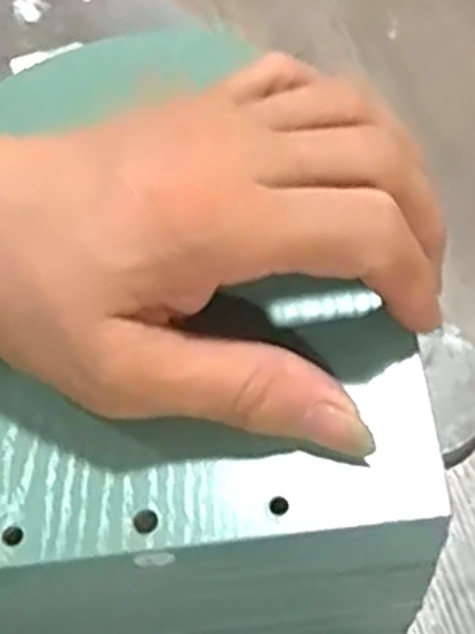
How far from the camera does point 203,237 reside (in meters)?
0.206

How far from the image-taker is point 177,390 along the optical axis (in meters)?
0.215

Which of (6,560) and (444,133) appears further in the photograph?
(444,133)

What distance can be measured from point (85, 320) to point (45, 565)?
0.195 ft

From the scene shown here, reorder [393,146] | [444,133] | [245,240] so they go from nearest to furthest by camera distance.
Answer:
[245,240] < [393,146] < [444,133]

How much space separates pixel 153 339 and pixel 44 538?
55mm

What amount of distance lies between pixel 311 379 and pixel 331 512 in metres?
0.032

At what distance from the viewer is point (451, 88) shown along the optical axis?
60.2cm

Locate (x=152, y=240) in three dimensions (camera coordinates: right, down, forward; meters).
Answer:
(-0.019, -0.018, 0.207)

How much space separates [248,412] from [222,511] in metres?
0.025

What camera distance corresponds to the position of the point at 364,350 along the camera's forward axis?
24.2cm

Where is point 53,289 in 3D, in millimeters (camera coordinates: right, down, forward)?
(-42, -6, 209)

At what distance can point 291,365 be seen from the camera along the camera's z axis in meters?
0.220

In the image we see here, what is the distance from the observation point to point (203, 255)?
207mm

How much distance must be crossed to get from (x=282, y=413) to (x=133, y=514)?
4.3 centimetres

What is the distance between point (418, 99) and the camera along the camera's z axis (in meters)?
0.596

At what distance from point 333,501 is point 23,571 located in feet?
0.246

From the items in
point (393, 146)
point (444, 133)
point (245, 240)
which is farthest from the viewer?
point (444, 133)

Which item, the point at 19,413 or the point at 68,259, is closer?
the point at 68,259

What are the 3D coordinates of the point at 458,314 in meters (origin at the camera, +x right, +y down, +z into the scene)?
(0.124, -0.001, 0.502)

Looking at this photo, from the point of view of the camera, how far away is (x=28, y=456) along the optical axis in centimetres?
23.4

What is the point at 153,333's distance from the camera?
8.46 inches
